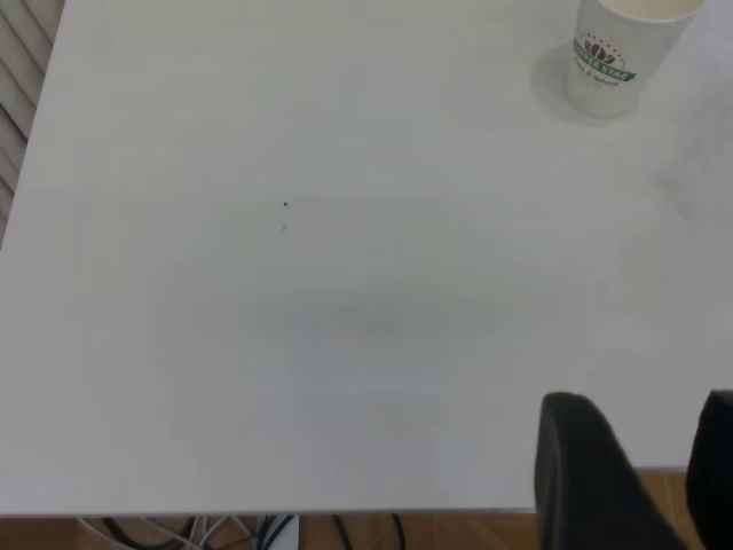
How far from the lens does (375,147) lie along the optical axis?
1.930 feet

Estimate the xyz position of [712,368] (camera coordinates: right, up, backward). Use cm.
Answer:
(23.7, -6.0, -49.5)

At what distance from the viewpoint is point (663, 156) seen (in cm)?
57.4

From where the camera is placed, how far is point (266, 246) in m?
0.550

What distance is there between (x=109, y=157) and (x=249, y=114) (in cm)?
12.2

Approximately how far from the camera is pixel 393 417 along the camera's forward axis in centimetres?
48.8

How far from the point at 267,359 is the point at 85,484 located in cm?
14.5

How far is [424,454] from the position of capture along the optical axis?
0.476 meters

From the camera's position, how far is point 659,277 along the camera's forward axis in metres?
0.527

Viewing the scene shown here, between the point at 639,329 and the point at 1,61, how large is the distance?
0.700 metres

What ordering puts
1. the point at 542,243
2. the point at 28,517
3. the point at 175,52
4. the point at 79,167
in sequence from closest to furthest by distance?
1. the point at 28,517
2. the point at 542,243
3. the point at 79,167
4. the point at 175,52

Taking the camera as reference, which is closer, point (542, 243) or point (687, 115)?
point (542, 243)

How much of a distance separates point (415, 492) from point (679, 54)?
0.442 m

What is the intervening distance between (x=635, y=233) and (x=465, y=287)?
139 mm

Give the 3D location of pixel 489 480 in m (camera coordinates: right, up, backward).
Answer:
(0.076, -0.131, -0.468)

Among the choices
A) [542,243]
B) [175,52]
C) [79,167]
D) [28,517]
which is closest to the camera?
[28,517]

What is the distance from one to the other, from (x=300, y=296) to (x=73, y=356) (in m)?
0.169

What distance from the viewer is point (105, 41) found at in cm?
64.9

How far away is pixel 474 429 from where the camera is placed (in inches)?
18.99

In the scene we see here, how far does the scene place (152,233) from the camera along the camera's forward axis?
55.9 centimetres

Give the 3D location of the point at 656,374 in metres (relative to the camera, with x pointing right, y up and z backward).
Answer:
(0.198, -0.064, -0.495)
